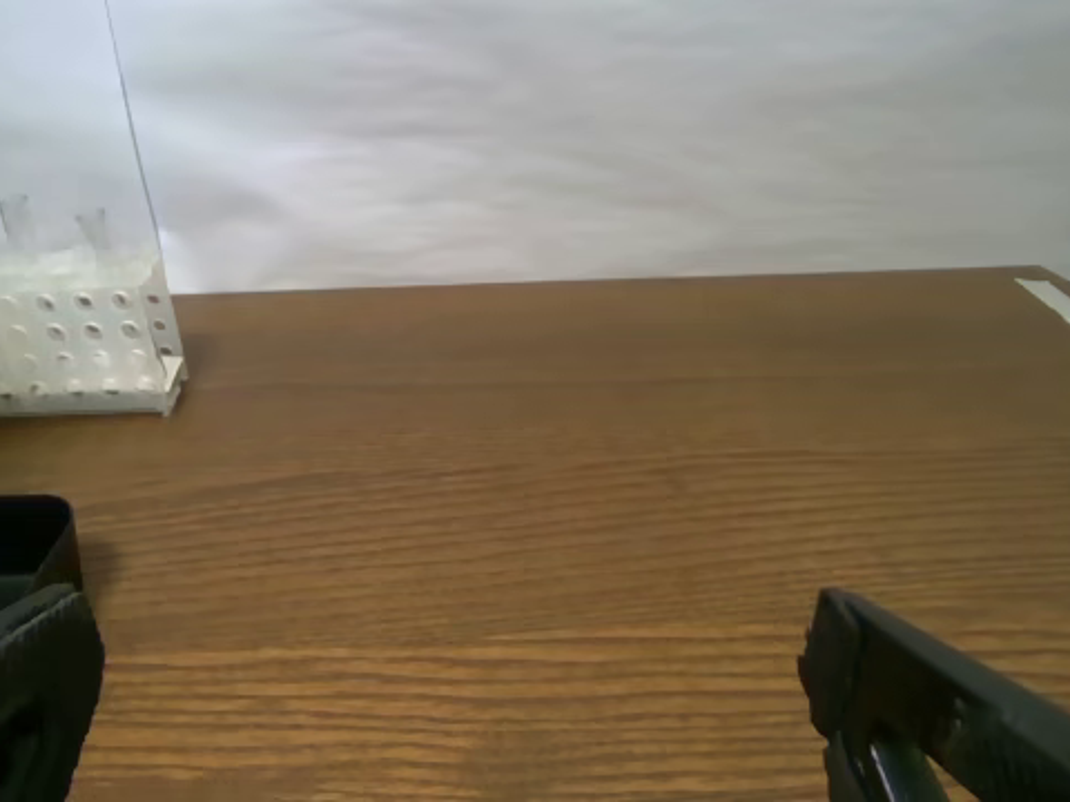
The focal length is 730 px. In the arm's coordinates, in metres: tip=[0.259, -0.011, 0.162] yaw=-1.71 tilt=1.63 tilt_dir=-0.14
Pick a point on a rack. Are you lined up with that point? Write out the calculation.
Rack: at (21, 346)
Going straight down, the gripper lands: below the picture
Gap right in the picture ~ -0.284 m
Gap up in the picture ~ 0.306 m
Picture right, in the arm's axes = (cos(yaw), sin(yaw)) = (cos(-1.71), sin(-1.71)) = (-0.139, -0.990)
Picture up, in the arm's axes = (-sin(yaw), cos(yaw)) = (0.990, -0.139)
Move = gap right * picture right + gap up * picture up = -0.284 * (-0.139, -0.990) + 0.306 * (0.990, -0.139) = (0.342, 0.239) m
Goal = tip + move = (0.259, -0.011) + (0.342, 0.239) = (0.601, 0.228) m
Distance to move = sqrt(0.342**2 + 0.239**2) = 0.417 m
Lined up (within 0.02 m)? 0.417 >= 0.02, so no
